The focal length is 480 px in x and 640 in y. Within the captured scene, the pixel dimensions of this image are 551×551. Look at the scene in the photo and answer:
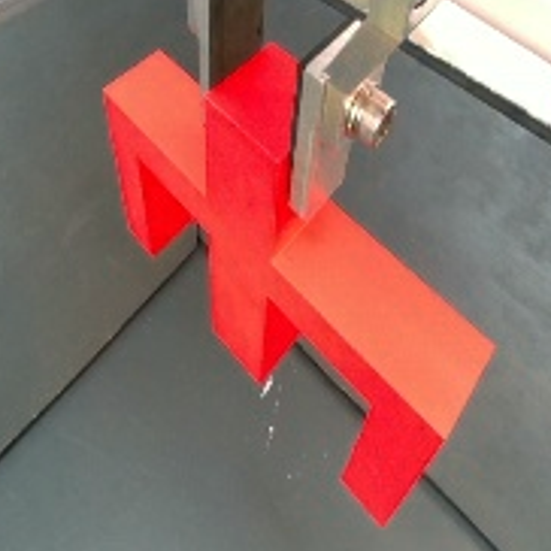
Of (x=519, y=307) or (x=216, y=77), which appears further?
(x=519, y=307)

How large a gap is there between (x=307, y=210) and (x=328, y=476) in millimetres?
268

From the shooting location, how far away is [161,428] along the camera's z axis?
38.0cm

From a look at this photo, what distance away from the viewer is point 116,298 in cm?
40.5

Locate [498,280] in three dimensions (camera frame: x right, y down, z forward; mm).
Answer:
(158, 2, 350)

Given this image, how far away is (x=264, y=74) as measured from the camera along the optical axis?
6.13 inches

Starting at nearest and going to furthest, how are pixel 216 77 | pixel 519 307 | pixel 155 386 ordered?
pixel 216 77
pixel 519 307
pixel 155 386

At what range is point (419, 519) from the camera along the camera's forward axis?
367 mm

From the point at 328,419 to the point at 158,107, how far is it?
0.858 feet

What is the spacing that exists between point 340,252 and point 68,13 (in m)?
0.318

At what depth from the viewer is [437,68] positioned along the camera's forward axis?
0.365m

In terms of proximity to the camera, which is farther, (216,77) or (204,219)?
(204,219)

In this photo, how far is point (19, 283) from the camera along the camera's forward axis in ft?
1.163

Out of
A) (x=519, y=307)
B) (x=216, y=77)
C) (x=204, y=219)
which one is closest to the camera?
(x=216, y=77)

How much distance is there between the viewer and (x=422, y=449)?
0.151 meters

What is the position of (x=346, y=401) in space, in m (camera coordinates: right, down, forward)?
(0.058, 0.078, 0.404)

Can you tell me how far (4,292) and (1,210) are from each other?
0.047 meters

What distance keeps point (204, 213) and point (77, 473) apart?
252 millimetres

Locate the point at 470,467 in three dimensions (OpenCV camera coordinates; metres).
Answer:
(0.141, 0.104, 0.360)

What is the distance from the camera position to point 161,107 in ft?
0.642

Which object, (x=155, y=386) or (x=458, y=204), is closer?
(x=458, y=204)

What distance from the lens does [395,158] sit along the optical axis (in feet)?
1.234

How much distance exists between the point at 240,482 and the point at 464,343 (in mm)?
250
